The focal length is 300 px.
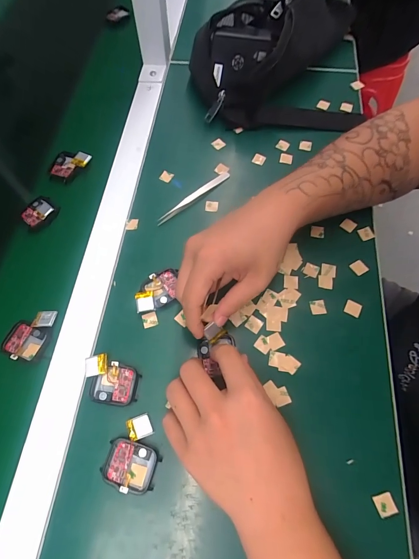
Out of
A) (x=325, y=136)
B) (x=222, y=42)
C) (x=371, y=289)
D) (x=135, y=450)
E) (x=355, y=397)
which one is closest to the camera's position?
(x=135, y=450)

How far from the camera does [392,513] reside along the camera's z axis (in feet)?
0.86

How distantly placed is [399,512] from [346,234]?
275 mm

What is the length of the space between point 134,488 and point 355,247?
1.116 feet

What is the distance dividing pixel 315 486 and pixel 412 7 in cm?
112.4

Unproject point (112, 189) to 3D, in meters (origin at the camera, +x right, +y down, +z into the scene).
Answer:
(-0.168, -0.154, 0.514)

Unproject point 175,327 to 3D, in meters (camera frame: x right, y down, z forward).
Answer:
(-0.037, 0.052, 0.322)

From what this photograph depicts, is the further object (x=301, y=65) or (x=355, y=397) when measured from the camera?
(x=301, y=65)

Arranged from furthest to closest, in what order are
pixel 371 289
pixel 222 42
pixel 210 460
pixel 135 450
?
pixel 222 42 → pixel 371 289 → pixel 135 450 → pixel 210 460

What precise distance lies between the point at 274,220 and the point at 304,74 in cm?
33.9

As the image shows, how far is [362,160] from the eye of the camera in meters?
0.32

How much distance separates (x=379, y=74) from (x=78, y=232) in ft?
3.67

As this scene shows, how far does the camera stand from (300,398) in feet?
0.97

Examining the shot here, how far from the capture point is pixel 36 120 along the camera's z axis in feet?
4.39

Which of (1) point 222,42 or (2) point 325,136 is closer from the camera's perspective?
(1) point 222,42

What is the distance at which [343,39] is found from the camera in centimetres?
52.5

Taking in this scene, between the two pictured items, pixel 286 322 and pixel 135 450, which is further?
pixel 286 322

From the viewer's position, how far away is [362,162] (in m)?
0.32

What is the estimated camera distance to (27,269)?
0.99m

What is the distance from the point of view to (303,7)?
41.8 centimetres

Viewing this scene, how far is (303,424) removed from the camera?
28.9cm

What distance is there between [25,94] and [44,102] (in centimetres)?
8.4

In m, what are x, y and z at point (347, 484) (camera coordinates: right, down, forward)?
(0.119, 0.179, 0.269)
